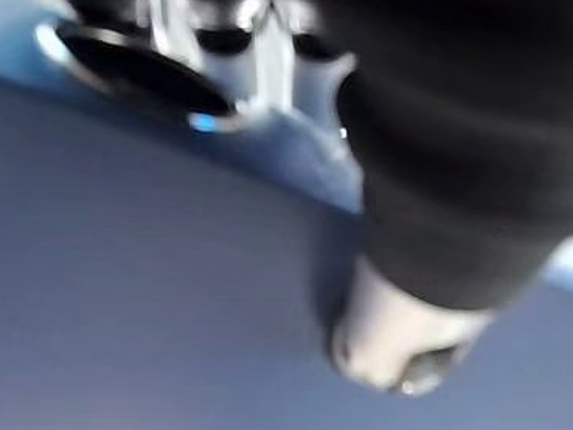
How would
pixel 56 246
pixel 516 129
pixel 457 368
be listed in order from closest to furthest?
pixel 516 129, pixel 56 246, pixel 457 368

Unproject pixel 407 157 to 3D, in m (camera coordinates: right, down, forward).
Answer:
(0.017, -0.008, 0.065)

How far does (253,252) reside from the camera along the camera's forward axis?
93 mm

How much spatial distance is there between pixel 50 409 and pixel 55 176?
63mm

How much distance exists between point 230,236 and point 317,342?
40 millimetres

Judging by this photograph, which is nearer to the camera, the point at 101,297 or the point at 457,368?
the point at 101,297

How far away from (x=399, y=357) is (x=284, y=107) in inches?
2.51

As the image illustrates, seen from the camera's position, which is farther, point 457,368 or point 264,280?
point 457,368

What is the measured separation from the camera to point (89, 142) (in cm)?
7.5

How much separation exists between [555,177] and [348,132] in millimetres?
30

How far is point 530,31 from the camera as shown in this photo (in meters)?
0.05

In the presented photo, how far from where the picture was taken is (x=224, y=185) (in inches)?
3.30

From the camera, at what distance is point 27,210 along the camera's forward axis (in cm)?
8.2

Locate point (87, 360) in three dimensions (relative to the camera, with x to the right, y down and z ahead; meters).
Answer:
(-0.044, 0.033, 0.103)

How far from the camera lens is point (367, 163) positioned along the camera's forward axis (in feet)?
0.23

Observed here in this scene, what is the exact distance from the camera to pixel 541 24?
0.171 ft

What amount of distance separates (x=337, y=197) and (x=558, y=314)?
0.289ft

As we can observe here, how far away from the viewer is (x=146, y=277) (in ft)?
0.31

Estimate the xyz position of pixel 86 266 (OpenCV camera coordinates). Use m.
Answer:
(-0.038, 0.010, 0.090)

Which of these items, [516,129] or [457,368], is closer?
[516,129]

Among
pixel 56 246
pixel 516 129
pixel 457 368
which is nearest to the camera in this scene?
pixel 516 129

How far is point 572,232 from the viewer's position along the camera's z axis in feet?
0.23

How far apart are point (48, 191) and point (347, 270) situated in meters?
0.06
